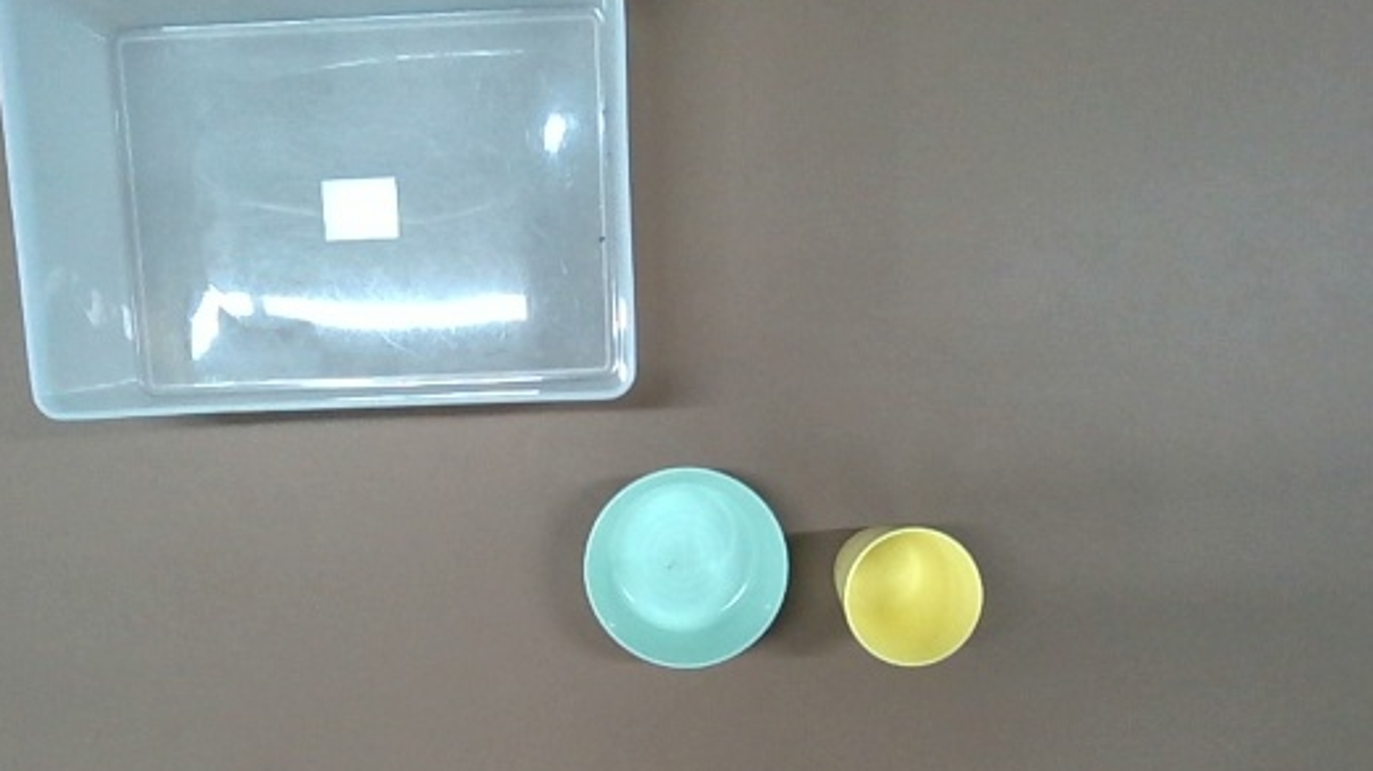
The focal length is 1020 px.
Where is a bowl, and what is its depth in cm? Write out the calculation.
Pixel: (682, 569)
Edges: (582, 569), (790, 569)
Size in pixels = 790 - 582 = 208 px
Real size ≈ 12.6 cm
Distance = focal length · real size / size in pixels = 1020 · 12.6 / 208 = 61.8 cm
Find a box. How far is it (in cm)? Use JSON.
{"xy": [61, 172], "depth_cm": 56.1}
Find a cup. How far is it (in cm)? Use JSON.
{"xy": [906, 596], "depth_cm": 62.4}
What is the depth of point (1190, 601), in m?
0.639
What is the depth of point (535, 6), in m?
0.595
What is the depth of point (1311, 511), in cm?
63.0
